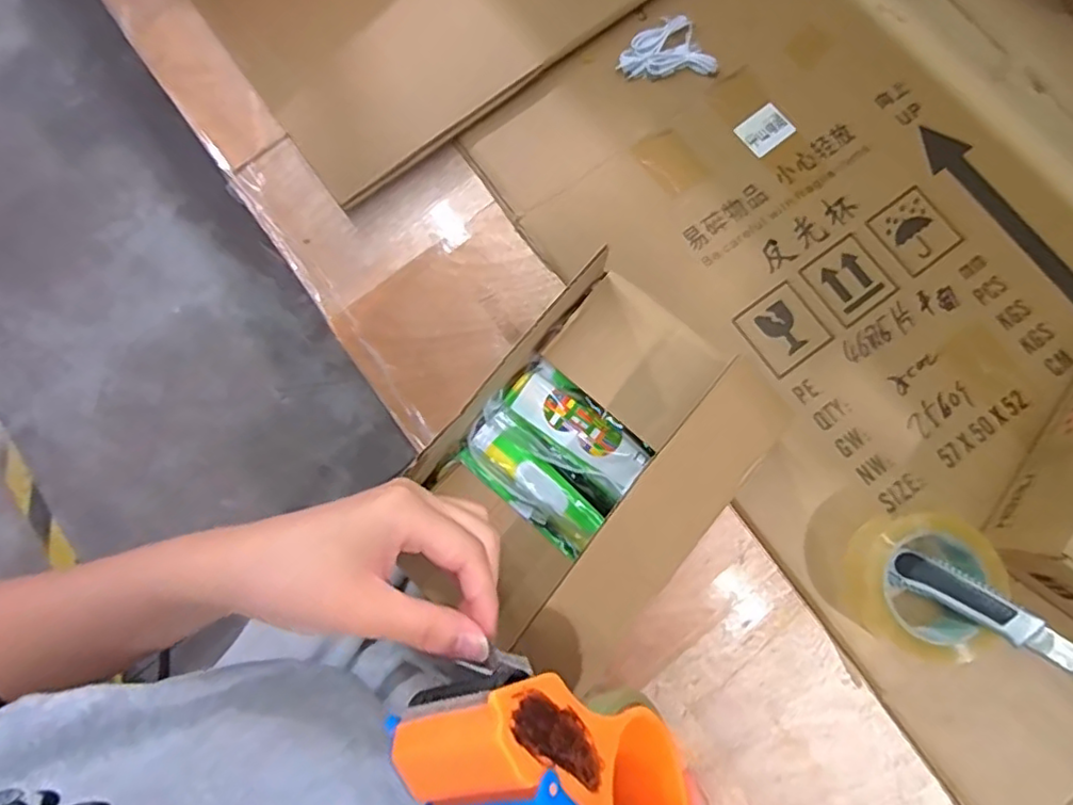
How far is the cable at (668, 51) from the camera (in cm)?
64.4
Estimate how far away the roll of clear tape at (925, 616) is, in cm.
51.3
